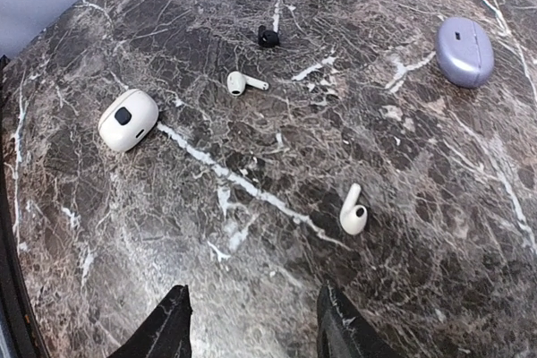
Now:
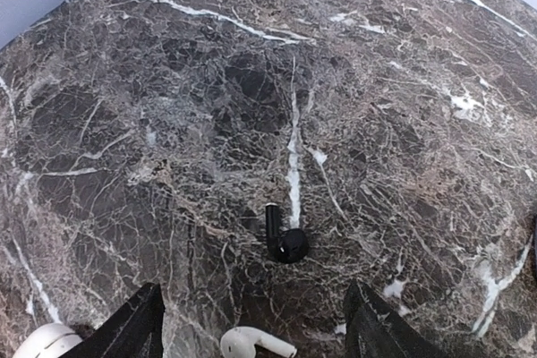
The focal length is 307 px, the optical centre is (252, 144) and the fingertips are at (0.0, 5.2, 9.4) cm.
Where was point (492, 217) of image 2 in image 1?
[403, 34]
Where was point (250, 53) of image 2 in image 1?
out of view
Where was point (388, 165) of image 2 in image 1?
[331, 9]
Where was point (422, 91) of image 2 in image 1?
out of view
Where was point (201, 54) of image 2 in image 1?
out of view
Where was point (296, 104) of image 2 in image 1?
out of view
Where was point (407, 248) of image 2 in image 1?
[338, 43]
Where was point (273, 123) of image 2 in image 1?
out of view
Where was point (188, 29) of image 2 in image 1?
out of view
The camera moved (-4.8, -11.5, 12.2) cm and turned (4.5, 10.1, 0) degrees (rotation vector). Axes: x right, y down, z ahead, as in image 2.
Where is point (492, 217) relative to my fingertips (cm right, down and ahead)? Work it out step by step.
Match in image 1: (403, 34)
Lens distortion: too large to triangulate
Depth ≈ 13.1 cm
Right of the camera ≈ 13.3 cm
Down from the camera ≈ 4.0 cm
From the fingertips = (right, down, depth) - fingertips = (13.3, 4.0, 13.1) - (0.0, 5.2, 9.4) = (13.3, -1.2, 3.7) cm
Between the fingers? no
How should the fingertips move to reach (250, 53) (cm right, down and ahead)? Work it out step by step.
Match in image 1: out of view, so can't triangulate
Depth ≈ 20.8 cm
Right of the camera ≈ -0.2 cm
Down from the camera ≈ -6.4 cm
From the fingertips = (right, down, depth) - fingertips = (-0.2, -6.4, 20.8) - (0.0, 5.2, 9.4) = (-0.2, -11.6, 11.4) cm
Between the fingers? no
